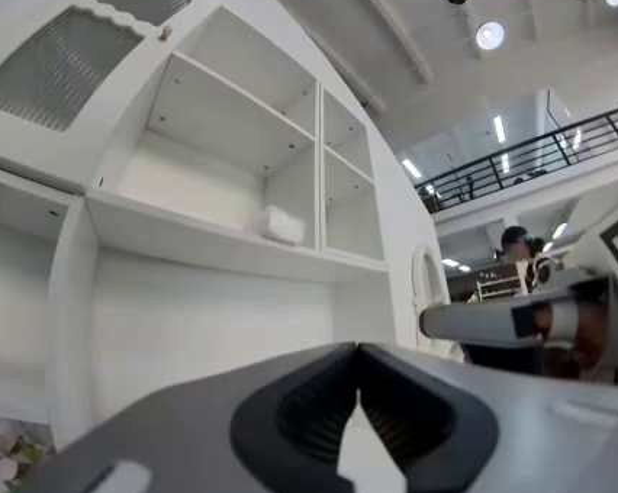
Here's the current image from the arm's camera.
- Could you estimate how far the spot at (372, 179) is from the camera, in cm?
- 73.7 cm
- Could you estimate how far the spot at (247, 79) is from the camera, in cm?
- 63.6 cm
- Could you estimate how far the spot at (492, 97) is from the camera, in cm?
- 329.1 cm
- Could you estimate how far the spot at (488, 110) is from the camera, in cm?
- 355.7 cm
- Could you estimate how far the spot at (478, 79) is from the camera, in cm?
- 308.0 cm
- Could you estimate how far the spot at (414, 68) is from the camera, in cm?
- 343.2 cm
